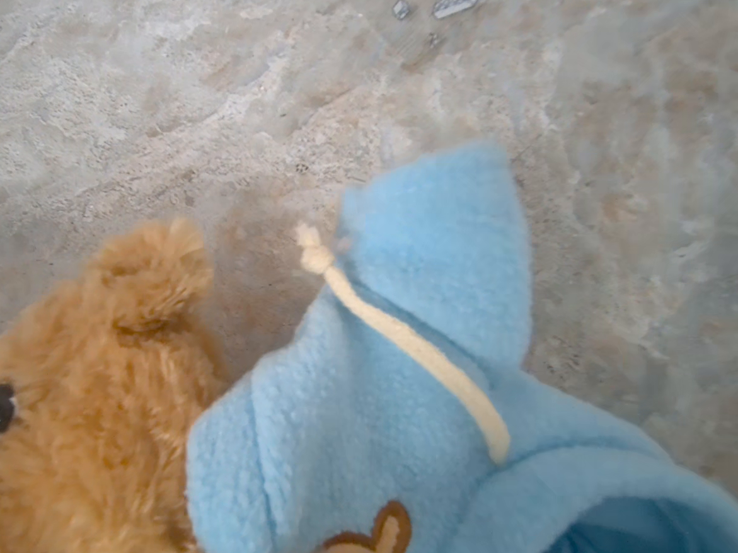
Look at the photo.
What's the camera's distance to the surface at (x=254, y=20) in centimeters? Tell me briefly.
It's about 23 centimetres away.
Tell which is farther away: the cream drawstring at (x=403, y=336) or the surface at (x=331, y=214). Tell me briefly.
The more distant is the surface at (x=331, y=214).
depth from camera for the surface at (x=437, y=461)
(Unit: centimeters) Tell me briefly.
It's about 11 centimetres away.
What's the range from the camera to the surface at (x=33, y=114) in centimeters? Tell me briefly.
Approximately 23 centimetres.
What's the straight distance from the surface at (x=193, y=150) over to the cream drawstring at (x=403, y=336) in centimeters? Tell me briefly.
Somewhere around 16 centimetres.
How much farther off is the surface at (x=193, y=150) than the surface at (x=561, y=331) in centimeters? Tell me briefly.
Roughly 3 centimetres farther from the camera.
